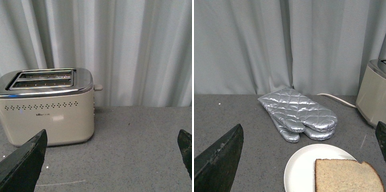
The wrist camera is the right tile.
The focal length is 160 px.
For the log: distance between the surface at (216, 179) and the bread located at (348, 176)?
Best guess: 0.353 metres.
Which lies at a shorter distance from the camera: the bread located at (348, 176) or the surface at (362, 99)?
Closer: the bread located at (348, 176)
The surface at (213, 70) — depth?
I'd estimate 0.610 metres.
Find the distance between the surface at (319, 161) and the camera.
Somewhere near 0.385 metres.
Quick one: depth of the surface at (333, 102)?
0.622 metres or so.
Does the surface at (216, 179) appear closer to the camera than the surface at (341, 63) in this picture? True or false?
True
